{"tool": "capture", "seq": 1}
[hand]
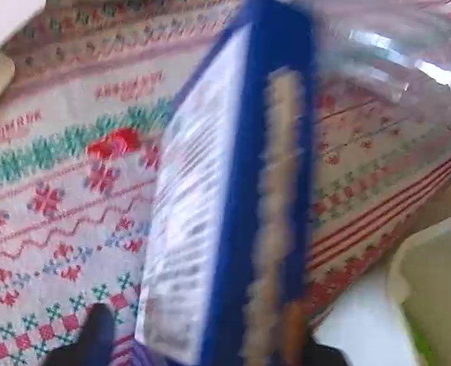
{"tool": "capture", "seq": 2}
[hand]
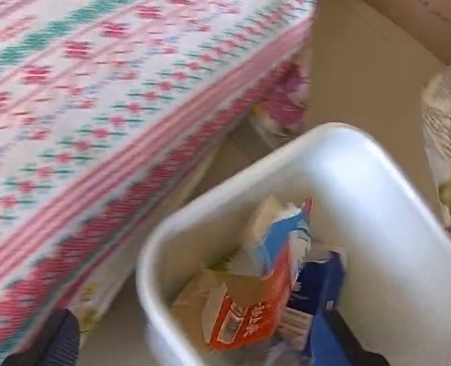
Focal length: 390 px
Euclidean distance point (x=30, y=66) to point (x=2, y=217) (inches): 3.6
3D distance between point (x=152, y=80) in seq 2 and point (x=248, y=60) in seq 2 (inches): 2.6
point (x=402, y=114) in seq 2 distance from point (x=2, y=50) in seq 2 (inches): 29.9
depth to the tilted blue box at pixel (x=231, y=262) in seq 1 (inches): 3.7
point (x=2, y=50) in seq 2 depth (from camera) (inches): 7.6
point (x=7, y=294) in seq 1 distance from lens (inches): 5.8
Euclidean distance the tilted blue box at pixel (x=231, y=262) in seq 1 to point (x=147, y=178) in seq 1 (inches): 4.2
